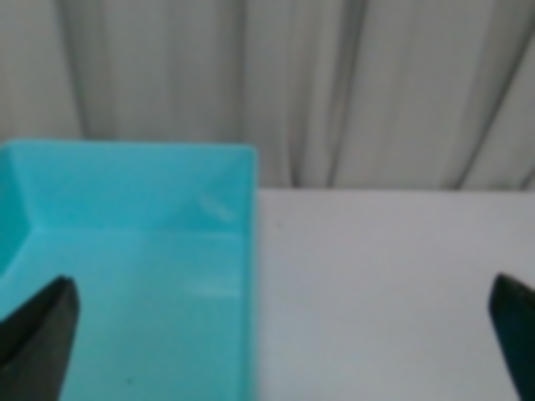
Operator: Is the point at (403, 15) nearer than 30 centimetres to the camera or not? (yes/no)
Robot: no
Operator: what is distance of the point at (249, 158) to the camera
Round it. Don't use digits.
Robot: forty-eight centimetres
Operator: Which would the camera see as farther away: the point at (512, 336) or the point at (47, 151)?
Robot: the point at (47, 151)
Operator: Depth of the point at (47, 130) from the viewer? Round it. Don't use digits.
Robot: fifty-three centimetres
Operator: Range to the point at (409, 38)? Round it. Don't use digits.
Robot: fifty centimetres
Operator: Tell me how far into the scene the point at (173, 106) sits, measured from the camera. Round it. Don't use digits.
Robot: fifty-three centimetres
